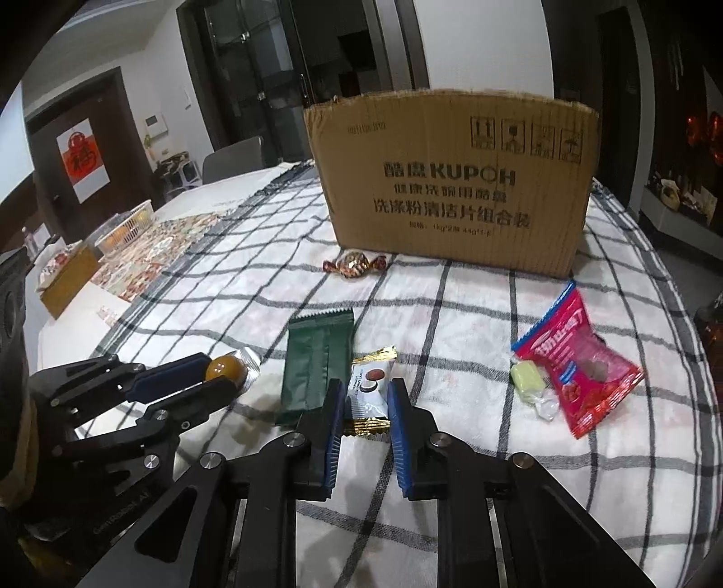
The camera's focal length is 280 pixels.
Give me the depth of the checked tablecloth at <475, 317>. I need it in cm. It's 19.6 cm away.
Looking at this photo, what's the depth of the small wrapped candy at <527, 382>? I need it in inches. The camera is 5.6 in from the small wrapped candy at <527, 382>.
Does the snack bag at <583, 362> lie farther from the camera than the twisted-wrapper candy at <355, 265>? no
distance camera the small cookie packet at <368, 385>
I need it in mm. Close to 130 mm.
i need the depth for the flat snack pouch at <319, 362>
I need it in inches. 7.1 in.
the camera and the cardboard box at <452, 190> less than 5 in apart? no
